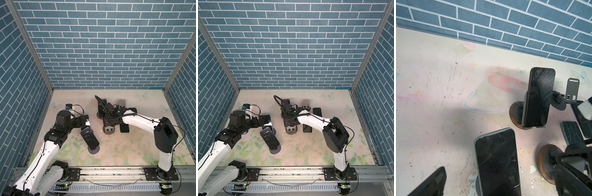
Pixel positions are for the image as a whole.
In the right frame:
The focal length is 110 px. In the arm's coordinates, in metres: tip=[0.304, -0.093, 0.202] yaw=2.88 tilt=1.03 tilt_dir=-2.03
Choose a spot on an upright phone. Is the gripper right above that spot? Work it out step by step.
Upright phone: at (538, 98)
Spot straight below the gripper: (481, 173)
Error right in the picture ≈ 0.141 m
Error up in the picture ≈ 0.161 m
Picture right, in the arm's axes = (cos(yaw), sin(yaw)) = (cos(2.88), sin(2.88)) = (-0.966, 0.259)
Picture up, in the arm's axes = (-sin(yaw), cos(yaw)) = (-0.259, -0.966)
Move = error right × picture right + error up × picture up = 0.141 × (-0.966, 0.259) + 0.161 × (-0.259, -0.966) = (-0.178, -0.119) m
Goal = tip + move = (0.304, -0.093) + (-0.178, -0.119) = (0.126, -0.212) m
Distance to move = √((-0.178)² + (-0.119)²) = 0.214 m
Lined up (within 0.02 m)? 0.214 ≥ 0.02, so no
